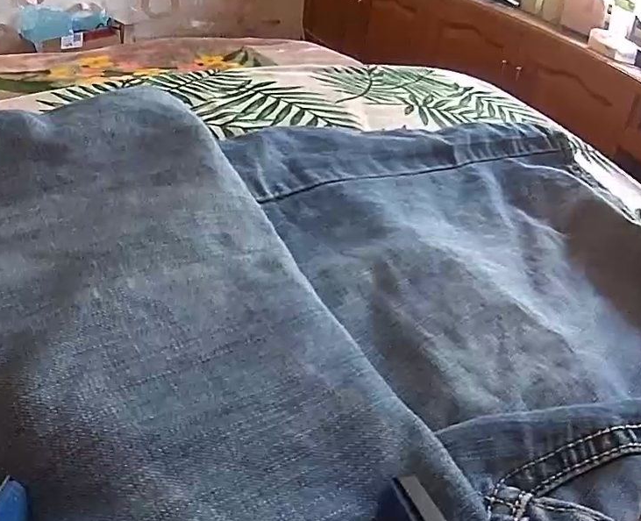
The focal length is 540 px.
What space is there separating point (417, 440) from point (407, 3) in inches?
75.10

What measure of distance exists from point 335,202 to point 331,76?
23.1 centimetres

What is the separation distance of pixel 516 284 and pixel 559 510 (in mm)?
121

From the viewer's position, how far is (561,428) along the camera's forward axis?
0.140 meters

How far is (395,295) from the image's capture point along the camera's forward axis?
0.638 feet

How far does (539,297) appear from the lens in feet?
0.725

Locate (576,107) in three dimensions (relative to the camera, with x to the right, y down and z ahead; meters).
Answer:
(0.718, -0.436, 1.342)

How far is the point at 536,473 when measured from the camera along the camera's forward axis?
12.8 centimetres

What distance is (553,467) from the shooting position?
5.14 inches

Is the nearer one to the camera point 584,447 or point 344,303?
point 584,447

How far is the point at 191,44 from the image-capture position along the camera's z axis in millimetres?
1415

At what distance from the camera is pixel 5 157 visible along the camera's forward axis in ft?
0.498

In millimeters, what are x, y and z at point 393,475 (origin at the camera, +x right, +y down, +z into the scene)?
(17, 46, 111)

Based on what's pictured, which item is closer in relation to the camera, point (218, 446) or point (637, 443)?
point (218, 446)

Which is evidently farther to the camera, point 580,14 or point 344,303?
point 580,14

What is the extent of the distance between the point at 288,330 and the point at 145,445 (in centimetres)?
5.0

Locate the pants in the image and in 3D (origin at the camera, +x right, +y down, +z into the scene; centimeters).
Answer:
(128, 321), at (-4.7, 1.5, 12.7)

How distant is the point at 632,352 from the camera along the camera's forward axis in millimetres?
209
